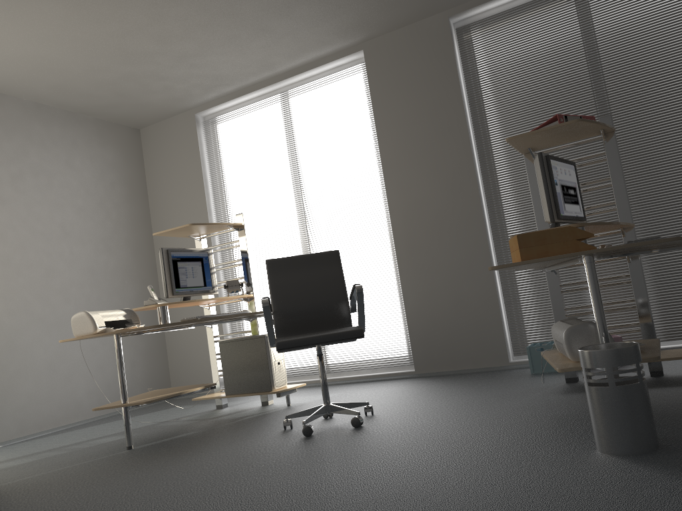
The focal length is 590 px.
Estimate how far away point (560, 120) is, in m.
3.44
